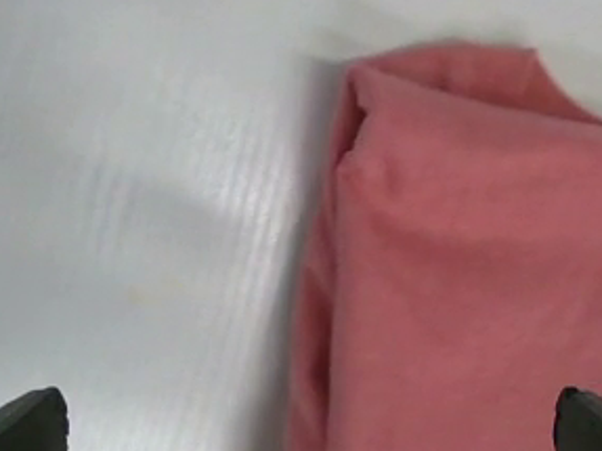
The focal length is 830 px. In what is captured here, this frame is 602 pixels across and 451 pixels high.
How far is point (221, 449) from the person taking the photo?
251 millimetres

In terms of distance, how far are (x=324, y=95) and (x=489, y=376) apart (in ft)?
0.351

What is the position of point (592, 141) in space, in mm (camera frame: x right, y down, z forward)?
(92, -26, 261)

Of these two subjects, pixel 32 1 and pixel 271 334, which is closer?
pixel 32 1

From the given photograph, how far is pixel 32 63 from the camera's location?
22.1 cm

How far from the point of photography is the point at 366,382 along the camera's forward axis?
254mm

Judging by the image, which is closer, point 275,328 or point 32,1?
point 32,1

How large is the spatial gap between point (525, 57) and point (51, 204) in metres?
0.151

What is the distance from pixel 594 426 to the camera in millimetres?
126

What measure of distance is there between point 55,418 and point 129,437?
0.343 feet

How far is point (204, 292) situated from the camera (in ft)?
0.799

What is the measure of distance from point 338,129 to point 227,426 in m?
0.097

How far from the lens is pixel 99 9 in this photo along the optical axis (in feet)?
0.741

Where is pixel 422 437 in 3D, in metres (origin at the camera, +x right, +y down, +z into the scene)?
(0.039, 0.069, 0.262)

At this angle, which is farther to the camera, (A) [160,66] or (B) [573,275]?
(B) [573,275]

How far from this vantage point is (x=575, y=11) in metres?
0.274

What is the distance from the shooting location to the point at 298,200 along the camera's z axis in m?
0.250

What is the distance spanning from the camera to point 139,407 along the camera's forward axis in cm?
24.1

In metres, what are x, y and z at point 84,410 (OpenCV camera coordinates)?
(-0.064, 0.054, 0.236)

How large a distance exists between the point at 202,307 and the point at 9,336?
55 millimetres
